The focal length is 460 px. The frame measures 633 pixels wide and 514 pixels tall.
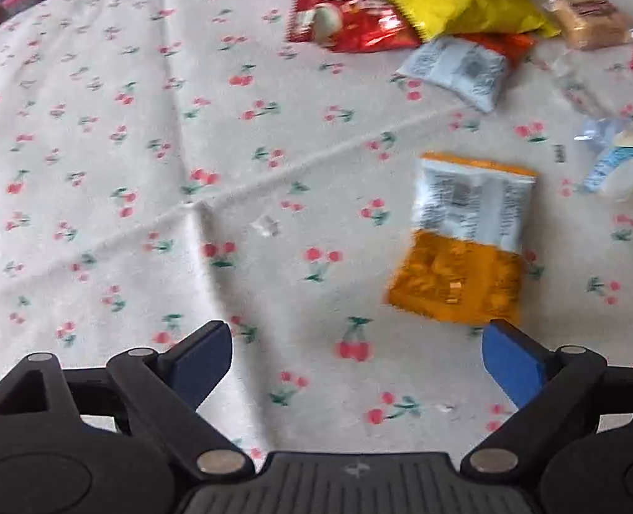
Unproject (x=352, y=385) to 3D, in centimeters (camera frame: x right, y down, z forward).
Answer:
(1.3, 4.7, 16.4)

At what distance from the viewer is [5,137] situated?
255mm

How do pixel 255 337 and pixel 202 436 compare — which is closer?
pixel 202 436

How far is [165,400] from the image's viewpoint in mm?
81

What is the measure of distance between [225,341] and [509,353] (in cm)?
8.2

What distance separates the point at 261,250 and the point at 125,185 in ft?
0.280

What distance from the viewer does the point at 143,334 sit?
0.184 meters

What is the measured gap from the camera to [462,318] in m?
0.159

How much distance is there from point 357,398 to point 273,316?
0.046m

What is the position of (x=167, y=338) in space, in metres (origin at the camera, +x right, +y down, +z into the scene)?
(-0.062, 0.034, 0.182)

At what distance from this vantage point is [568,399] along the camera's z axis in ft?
0.242

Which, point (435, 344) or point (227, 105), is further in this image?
point (227, 105)

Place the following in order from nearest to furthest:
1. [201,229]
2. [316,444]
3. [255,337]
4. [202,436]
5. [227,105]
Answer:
[202,436] < [316,444] < [255,337] < [201,229] < [227,105]

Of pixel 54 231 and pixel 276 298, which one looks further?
pixel 54 231

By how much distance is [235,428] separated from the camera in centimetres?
16.3

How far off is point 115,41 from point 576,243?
309 mm

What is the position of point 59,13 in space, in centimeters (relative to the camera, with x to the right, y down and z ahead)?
(-22.8, -20.2, 31.5)

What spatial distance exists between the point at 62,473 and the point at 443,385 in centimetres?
13.3

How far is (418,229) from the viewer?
0.175 metres

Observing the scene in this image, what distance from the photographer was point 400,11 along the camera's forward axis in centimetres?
21.8

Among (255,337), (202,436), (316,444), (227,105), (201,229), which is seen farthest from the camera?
(227,105)

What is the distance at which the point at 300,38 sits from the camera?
0.218 metres

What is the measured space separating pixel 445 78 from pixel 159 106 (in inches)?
6.07
